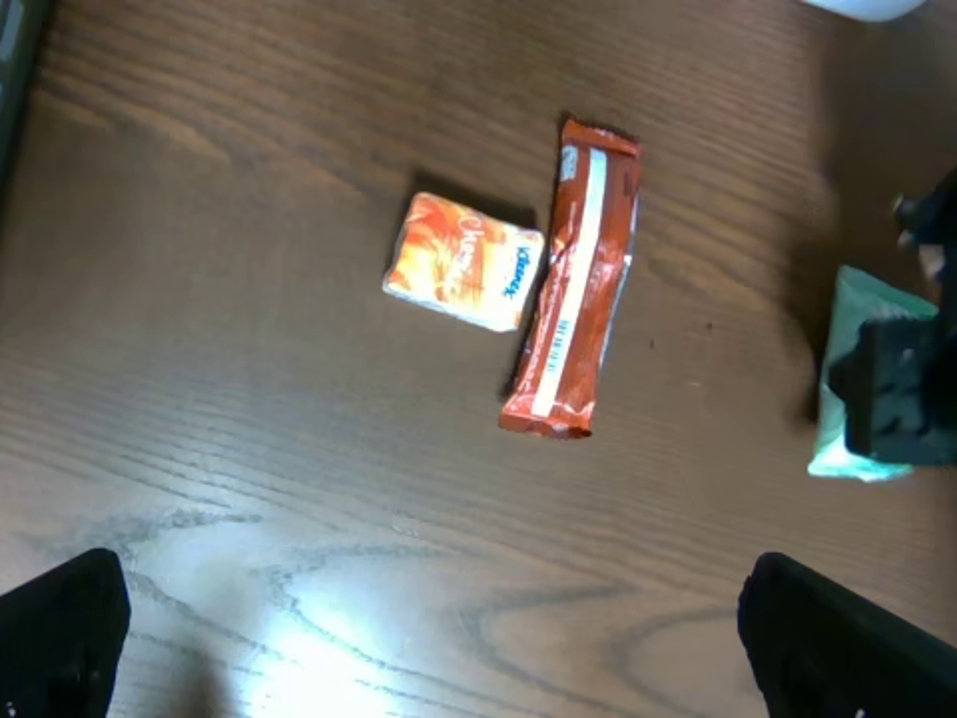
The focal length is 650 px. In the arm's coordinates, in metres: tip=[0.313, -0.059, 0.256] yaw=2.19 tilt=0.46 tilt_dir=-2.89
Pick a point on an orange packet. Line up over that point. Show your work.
Orange packet: at (551, 401)
Where the gripper would land: (344, 406)
Offset right in the picture ~ 0.109 m
Offset up in the picture ~ 0.005 m
Picture right, in the arm's axes = (cos(yaw), sin(yaw)) = (cos(2.19), sin(2.19)) = (-0.580, 0.814)
Picture up, in the arm's axes = (-sin(yaw), cos(yaw)) = (-0.814, -0.580)
Move = offset right * picture right + offset up * picture up = 0.109 * (-0.580, 0.814) + 0.005 * (-0.814, -0.580) = (-0.067, 0.086) m
Target = tip + move = (0.313, -0.059) + (-0.067, 0.086) = (0.246, 0.027) m
Distance to move = sqrt((-0.067)**2 + 0.086**2) = 0.109 m
Lined up to begin with (within 0.02 m)? 0.109 >= 0.02, so no
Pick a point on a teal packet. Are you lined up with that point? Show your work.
Teal packet: at (870, 300)
Where the gripper would land: (344, 406)
Offset right in the picture ~ 0.304 m
Offset up in the picture ~ 0.063 m
Picture right, in the arm's axes = (cos(yaw), sin(yaw)) = (cos(2.19), sin(2.19)) = (-0.580, 0.814)
Picture up, in the arm's axes = (-sin(yaw), cos(yaw)) = (-0.814, -0.580)
Move = offset right * picture right + offset up * picture up = 0.304 * (-0.580, 0.814) + 0.063 * (-0.814, -0.580) = (-0.228, 0.211) m
Target = tip + move = (0.313, -0.059) + (-0.228, 0.211) = (0.085, 0.152) m
Distance to move = sqrt((-0.228)**2 + 0.211**2) = 0.311 m
Lined up (within 0.02 m)? 0.311 >= 0.02, so no
